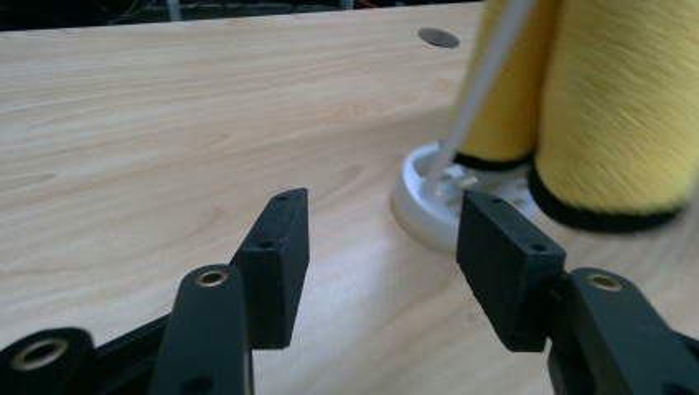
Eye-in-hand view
[INFO] measured depth of the point at (139, 66): 27.6 cm
[INFO] measured depth of the point at (404, 43): 38.3 cm
[INFO] measured depth of the point at (173, 227): 18.7 cm
[INFO] measured depth of the point at (348, 124): 27.1 cm
